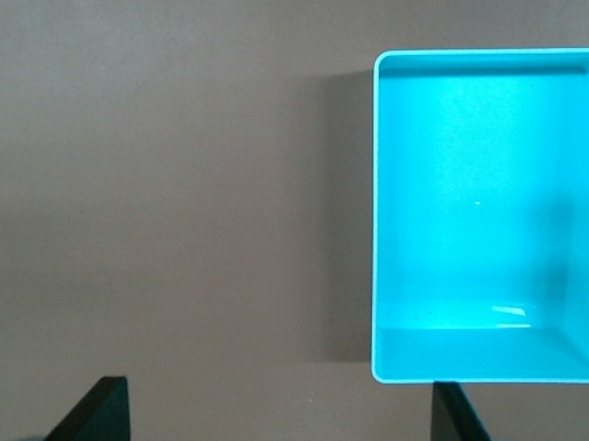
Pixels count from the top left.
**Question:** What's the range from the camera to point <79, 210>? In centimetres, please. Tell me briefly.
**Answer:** The depth of point <79, 210> is 60.8 centimetres.

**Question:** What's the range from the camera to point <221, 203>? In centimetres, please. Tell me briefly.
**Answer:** The distance between the lens and point <221, 203> is 59.2 centimetres.

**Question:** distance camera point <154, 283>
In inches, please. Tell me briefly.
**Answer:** From the viewpoint of this photo, point <154, 283> is 24.5 inches away.

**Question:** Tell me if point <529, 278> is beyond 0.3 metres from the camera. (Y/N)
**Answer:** Y

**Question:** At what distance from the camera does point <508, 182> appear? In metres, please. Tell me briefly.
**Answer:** The range from the camera to point <508, 182> is 0.559 metres.

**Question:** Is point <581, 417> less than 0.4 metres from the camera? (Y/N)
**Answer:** N

